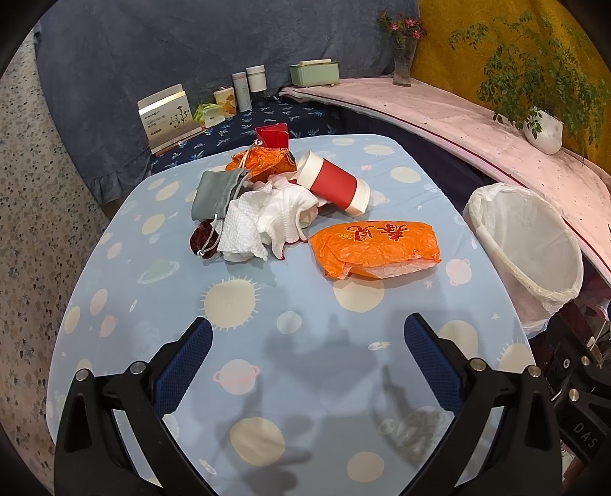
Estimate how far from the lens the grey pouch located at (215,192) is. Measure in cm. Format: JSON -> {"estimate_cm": 27.3}
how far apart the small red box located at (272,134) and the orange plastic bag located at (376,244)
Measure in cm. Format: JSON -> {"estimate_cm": 23.0}
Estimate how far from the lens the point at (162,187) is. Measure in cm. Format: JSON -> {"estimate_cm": 44.6}
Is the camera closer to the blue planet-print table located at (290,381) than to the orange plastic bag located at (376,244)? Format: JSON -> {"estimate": true}
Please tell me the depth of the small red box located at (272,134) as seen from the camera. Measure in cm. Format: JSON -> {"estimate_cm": 32.5}
